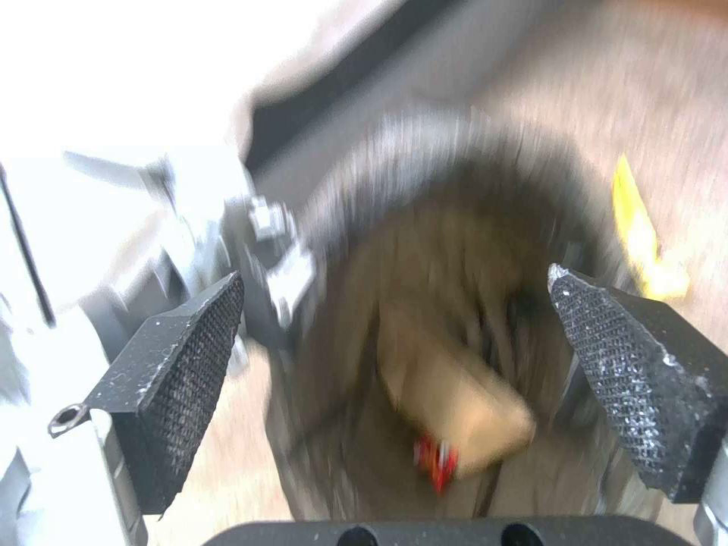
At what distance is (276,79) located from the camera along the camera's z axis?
565 mm

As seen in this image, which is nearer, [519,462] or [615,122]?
[519,462]

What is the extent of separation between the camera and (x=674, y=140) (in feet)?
1.88

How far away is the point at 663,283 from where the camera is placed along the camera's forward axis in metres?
0.48

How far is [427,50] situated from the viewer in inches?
27.01

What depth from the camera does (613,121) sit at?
2.089 ft

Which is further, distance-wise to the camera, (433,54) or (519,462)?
(433,54)

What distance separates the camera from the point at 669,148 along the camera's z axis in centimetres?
57.2

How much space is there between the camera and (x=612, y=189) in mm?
585

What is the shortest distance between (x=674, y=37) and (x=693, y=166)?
0.797 ft

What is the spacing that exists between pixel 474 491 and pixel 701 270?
1.218ft

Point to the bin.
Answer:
(424, 138)

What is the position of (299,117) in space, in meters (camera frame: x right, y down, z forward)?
(-0.108, -0.201, 0.612)

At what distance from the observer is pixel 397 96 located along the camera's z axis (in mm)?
698

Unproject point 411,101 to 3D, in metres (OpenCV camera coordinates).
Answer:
(0.091, -0.255, 0.705)

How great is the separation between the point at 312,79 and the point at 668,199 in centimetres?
56.4

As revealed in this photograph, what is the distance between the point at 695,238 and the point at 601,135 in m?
0.20

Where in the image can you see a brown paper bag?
(456, 396)
